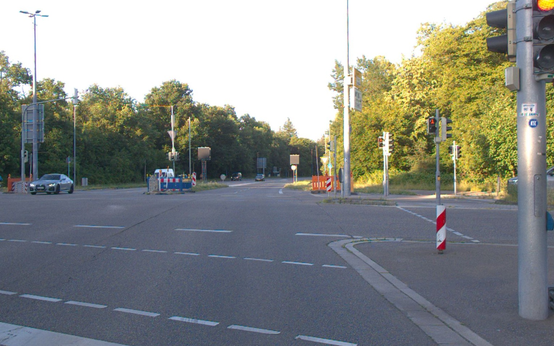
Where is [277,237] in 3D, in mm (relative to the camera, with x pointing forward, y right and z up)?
(12575, 9, -1316)

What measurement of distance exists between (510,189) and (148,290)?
1850 centimetres

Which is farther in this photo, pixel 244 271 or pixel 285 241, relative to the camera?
pixel 285 241

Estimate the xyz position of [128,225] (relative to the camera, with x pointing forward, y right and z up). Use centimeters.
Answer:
(1538, -395, -133)

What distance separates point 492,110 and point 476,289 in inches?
1628

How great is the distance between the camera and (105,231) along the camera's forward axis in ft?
45.9

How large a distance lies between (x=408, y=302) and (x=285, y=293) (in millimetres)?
1468

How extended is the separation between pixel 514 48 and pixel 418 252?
4.80 metres

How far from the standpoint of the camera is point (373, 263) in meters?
9.42

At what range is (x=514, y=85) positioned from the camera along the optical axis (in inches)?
238

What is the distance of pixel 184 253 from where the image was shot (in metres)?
10.3

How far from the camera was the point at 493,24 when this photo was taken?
21.5 ft

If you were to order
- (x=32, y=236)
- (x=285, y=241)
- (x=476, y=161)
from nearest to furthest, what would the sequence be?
(x=285, y=241), (x=32, y=236), (x=476, y=161)

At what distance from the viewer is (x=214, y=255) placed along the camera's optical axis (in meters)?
10.0

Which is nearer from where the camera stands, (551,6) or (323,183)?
(551,6)

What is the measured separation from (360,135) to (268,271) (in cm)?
5380

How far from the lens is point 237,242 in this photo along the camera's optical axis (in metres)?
11.9

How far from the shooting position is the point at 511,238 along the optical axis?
1211 centimetres

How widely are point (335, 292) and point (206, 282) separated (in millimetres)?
1781

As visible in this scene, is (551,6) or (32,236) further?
(32,236)

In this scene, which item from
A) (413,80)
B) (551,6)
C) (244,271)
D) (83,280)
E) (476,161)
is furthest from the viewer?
(413,80)

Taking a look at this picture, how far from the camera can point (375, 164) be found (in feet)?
195

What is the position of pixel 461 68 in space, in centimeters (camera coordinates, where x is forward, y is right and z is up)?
(5645, 1768, 957)
